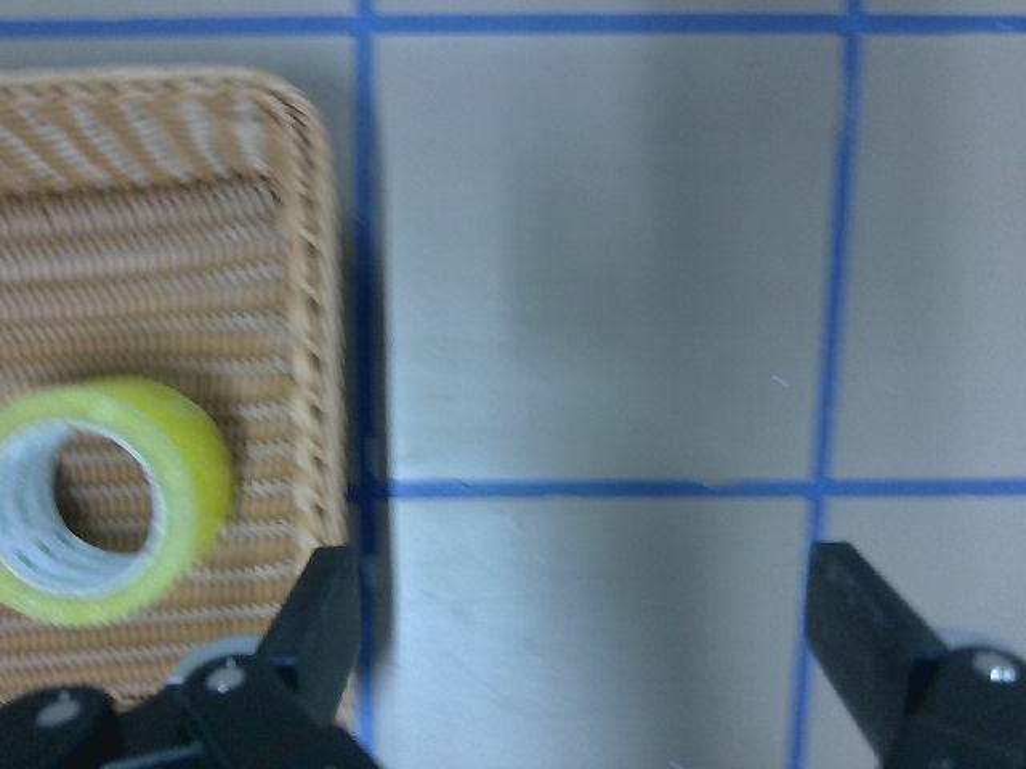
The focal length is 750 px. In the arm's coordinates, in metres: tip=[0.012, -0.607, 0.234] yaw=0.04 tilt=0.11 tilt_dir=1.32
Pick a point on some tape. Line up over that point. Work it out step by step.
Tape: pixel (58, 580)
Going straight down, the gripper lands at: (544, 411)
Error right in the image ≈ -0.225 m
Error up in the image ≈ -0.069 m
Image right, in the arm's axes = (cos(yaw), sin(yaw)) = (cos(0.04), sin(0.04)) = (0.999, 0.040)
Image up, in the arm's axes = (-sin(yaw), cos(yaw)) = (-0.040, 0.999)
Move = error right · image right + error up · image up = -0.225 · (0.999, 0.040) + (-0.069) · (-0.040, 0.999) = (-0.222, -0.078) m
Goal = tip + move = (0.012, -0.607) + (-0.222, -0.078) = (-0.210, -0.685) m
Distance to move = √((-0.222)² + (-0.078)²) = 0.235 m
Lined up to begin with (within 0.02 m)? 0.235 ≥ 0.02, so no
